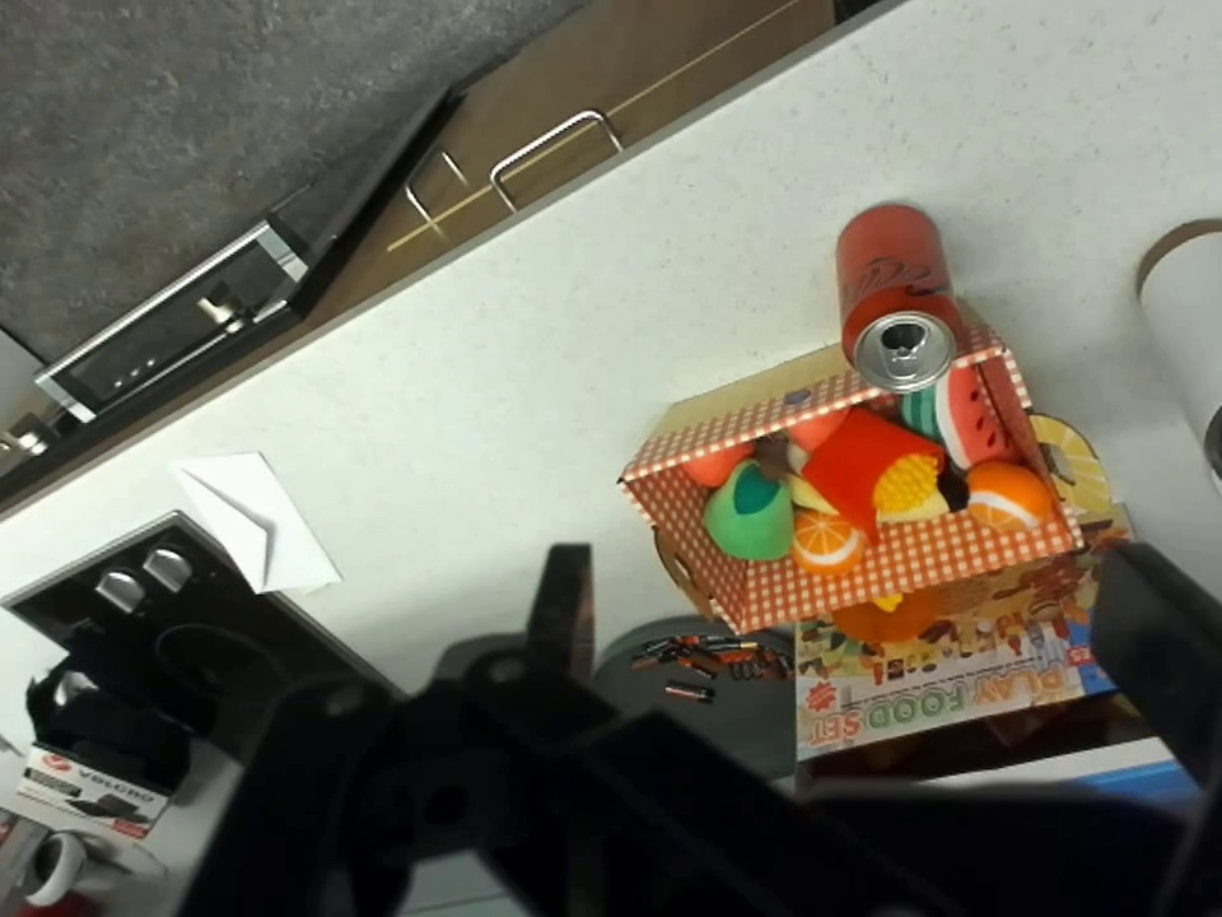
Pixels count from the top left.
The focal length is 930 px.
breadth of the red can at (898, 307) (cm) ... 6.3
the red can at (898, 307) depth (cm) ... 50.6
